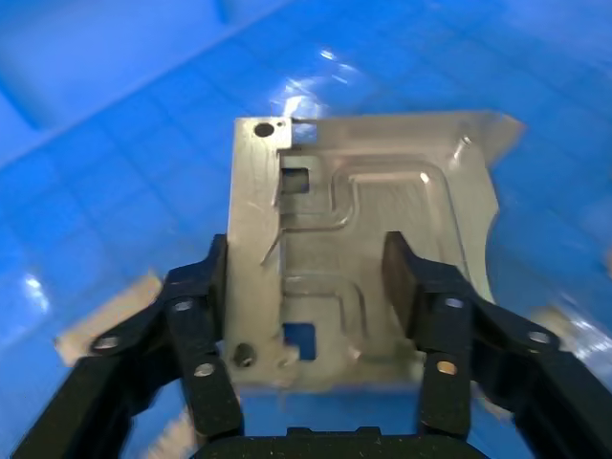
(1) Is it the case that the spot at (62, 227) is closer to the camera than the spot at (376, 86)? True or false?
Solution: true
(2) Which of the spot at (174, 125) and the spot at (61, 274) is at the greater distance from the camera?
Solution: the spot at (174, 125)
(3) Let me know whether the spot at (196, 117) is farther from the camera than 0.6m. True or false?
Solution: false
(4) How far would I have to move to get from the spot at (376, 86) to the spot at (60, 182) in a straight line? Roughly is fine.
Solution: 0.20m
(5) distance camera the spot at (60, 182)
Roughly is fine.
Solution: 0.24m
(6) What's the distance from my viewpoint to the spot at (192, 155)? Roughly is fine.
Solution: 0.24m
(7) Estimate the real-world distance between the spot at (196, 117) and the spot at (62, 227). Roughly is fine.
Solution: 0.10m
